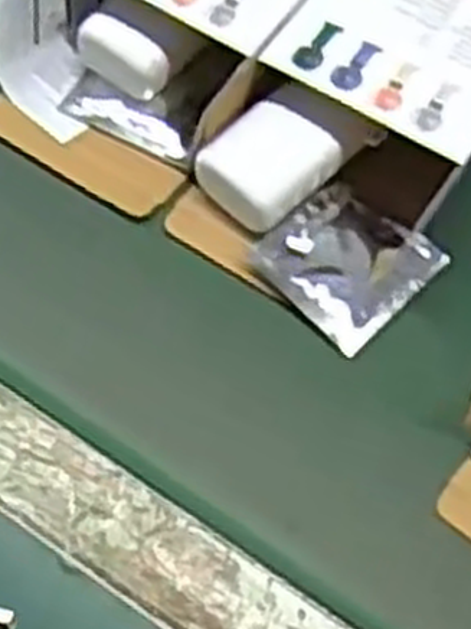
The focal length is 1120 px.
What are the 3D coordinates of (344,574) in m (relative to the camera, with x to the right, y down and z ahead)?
(0.041, 0.098, 0.417)

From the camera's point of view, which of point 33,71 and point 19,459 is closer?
point 19,459

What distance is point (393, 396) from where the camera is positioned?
465mm

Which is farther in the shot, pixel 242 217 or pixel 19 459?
pixel 242 217

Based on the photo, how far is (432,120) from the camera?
47.4 centimetres

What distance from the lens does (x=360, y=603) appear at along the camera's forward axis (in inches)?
16.17

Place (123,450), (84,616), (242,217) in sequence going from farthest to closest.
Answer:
(242,217) → (123,450) → (84,616)

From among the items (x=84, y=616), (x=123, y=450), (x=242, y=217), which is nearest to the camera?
(x=84, y=616)

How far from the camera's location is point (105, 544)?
1.352ft

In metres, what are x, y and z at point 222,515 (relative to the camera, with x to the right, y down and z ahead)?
(-0.005, 0.077, 0.422)

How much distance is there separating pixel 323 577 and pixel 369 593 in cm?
1.8

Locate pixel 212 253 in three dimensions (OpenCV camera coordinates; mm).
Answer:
(-10, -26, 490)

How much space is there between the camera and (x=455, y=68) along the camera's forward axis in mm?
489

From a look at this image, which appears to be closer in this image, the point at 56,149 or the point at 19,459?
the point at 19,459

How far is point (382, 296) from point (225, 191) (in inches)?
3.19

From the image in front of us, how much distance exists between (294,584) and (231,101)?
206 mm

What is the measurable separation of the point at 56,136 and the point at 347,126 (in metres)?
0.13

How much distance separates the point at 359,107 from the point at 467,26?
0.217 ft

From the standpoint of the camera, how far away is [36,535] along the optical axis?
40.3 cm

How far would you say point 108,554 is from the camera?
1.343 ft

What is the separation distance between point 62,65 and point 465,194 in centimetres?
19.4

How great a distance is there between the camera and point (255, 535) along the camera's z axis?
42.0 cm

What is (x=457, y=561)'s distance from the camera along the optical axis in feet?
1.40
